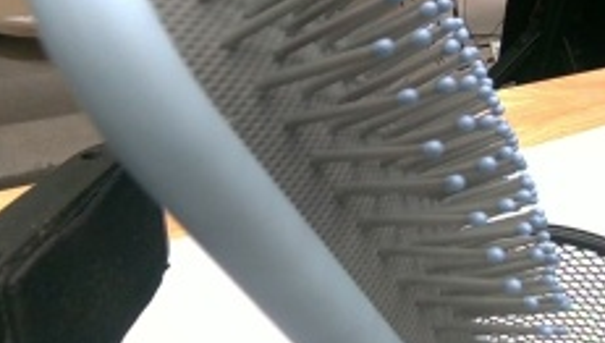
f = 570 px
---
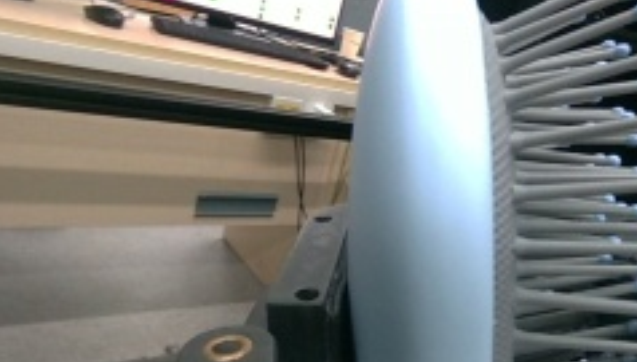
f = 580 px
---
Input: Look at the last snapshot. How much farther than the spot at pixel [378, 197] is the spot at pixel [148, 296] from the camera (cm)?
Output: Approx. 164.7 cm.
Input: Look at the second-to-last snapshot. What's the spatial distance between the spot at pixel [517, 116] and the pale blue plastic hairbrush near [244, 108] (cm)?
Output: Approx. 41.2 cm.
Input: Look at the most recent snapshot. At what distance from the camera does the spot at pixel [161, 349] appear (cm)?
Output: Approx. 150.5 cm.
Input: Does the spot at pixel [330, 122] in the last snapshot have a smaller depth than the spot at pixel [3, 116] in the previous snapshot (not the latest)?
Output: Yes.
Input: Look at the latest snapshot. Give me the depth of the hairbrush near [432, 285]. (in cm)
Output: Approx. 6.8 cm.
